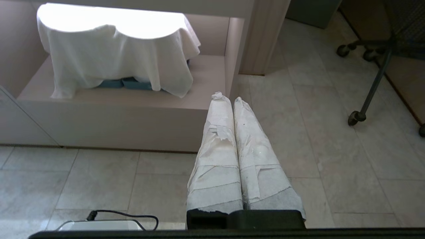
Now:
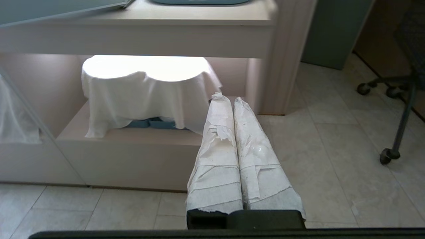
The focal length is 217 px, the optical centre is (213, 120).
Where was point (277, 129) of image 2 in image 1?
[256, 89]
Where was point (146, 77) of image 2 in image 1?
[117, 32]
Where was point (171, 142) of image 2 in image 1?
[147, 104]
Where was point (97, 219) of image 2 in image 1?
[75, 178]
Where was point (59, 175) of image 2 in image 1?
[27, 136]
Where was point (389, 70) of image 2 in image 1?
[369, 32]
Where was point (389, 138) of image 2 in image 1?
[359, 101]
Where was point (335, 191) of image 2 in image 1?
[305, 150]
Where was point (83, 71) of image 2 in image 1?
[38, 20]
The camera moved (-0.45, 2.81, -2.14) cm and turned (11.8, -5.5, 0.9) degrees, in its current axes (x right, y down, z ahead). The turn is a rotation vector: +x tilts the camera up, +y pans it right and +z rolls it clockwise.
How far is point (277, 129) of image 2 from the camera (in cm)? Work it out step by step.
In image 1: (256, 89)
Lens distortion: small
With the camera's turn undone = (256, 89) rotated by (-11.8, 5.5, -0.9) degrees = (278, 133)
Parallax in y = 133 - 129 = 4 px, too small to triangulate
Depth by eye ≈ 151.9 cm
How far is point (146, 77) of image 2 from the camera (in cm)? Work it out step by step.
In image 1: (117, 32)
Lens distortion: small
With the camera's turn undone = (117, 32) rotated by (-11.8, 5.5, -0.9) degrees = (145, 84)
Parallax in y = 84 - 77 = 7 px, too small to triangulate
Depth by eye ≈ 81.0 cm
